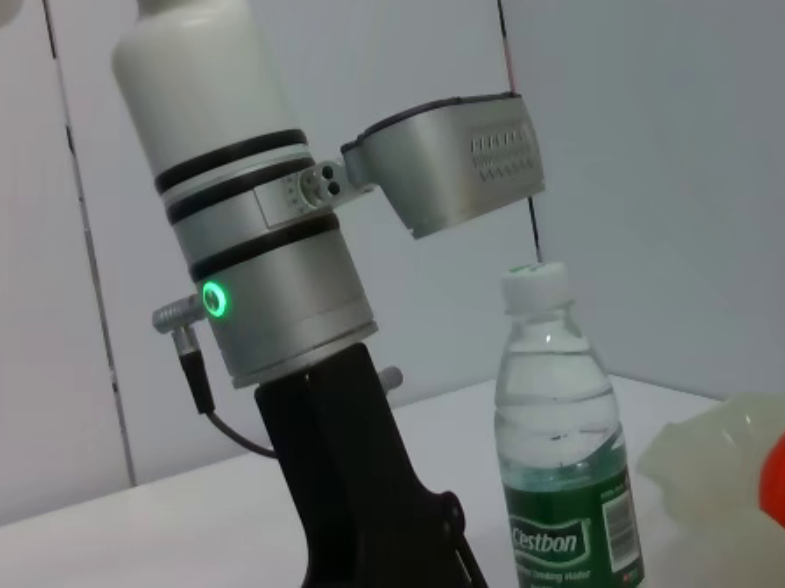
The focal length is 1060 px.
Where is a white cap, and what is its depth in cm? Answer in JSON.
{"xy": [537, 289], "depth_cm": 48.5}
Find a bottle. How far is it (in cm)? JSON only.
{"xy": [559, 440], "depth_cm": 47.9}
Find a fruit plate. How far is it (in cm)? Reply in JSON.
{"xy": [705, 461], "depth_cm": 60.6}
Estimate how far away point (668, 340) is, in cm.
90.8
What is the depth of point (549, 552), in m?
0.481
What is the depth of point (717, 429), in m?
0.632
